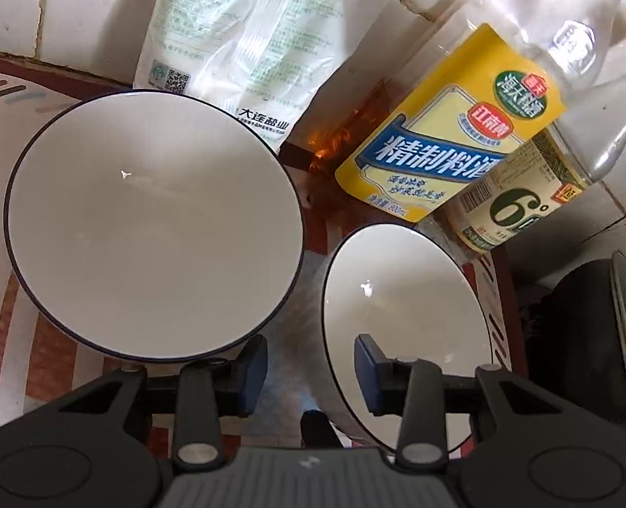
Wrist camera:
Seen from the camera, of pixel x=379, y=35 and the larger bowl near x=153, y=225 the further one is pixel x=379, y=35.
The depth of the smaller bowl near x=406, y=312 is 19.5 centimeters.
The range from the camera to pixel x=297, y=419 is 18.1 centimeters.
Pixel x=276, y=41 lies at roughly 17.0 centimeters from the camera.
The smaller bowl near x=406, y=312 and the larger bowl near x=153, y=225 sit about 13.2 centimeters from each other.
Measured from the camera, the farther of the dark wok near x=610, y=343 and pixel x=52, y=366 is the dark wok near x=610, y=343.
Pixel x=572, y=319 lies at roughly 30.9 centimeters from the camera.
